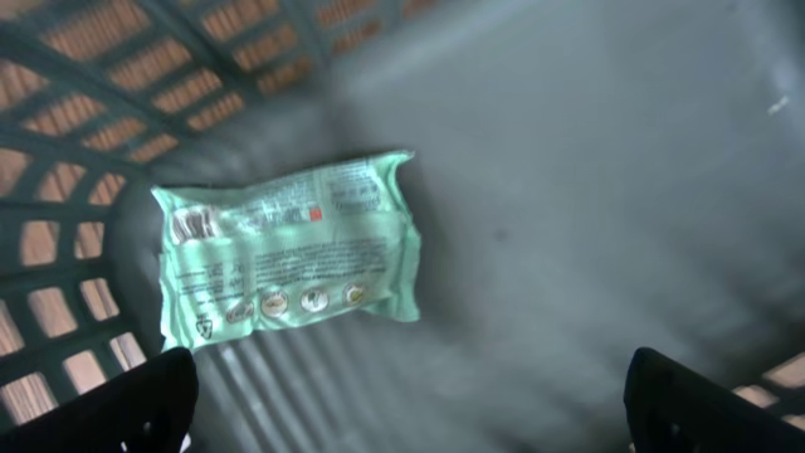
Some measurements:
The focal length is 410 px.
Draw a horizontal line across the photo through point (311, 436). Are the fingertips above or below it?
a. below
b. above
b
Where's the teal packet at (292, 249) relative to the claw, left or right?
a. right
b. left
b
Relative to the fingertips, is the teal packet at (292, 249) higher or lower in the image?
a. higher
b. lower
a
